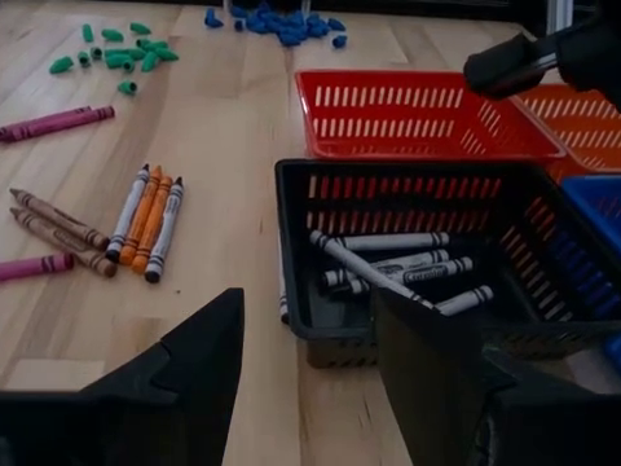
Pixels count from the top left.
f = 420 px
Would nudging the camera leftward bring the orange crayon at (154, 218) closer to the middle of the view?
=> yes
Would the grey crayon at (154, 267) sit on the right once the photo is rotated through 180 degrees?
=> yes
